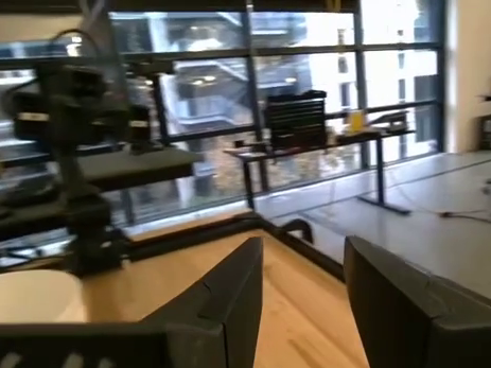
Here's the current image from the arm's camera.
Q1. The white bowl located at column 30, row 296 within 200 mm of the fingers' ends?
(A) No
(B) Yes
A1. A

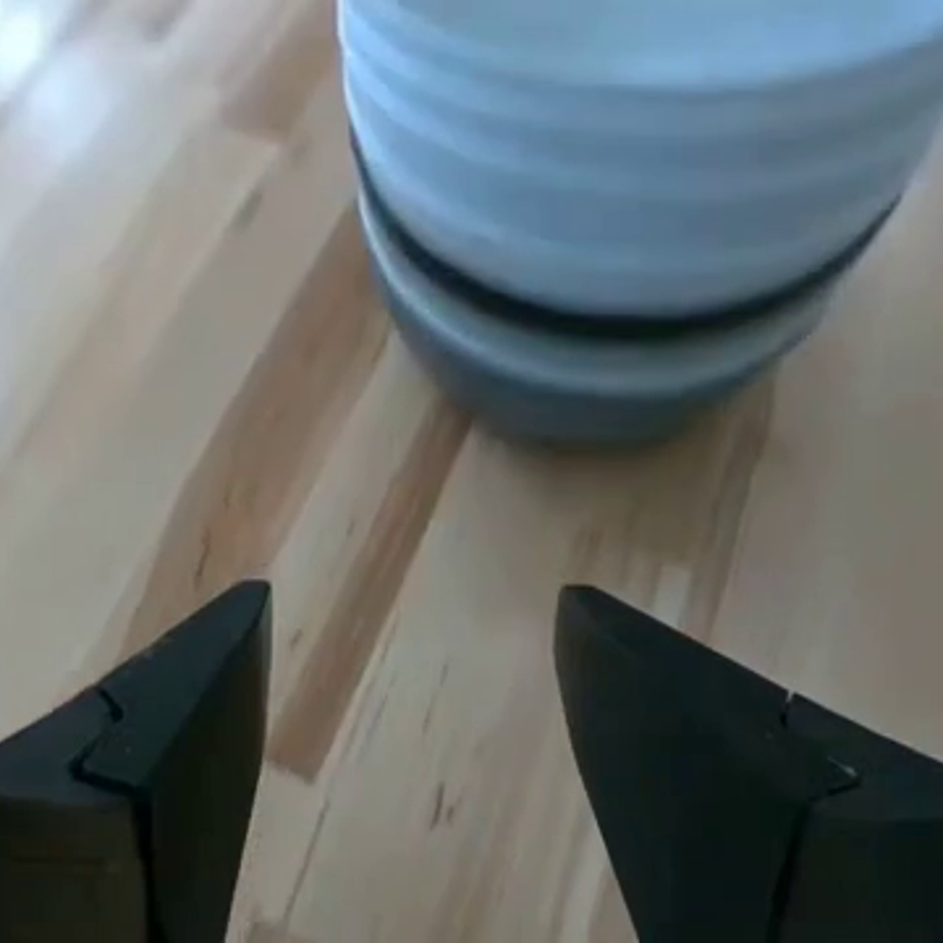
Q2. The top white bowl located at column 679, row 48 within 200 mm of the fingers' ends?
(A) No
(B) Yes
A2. B

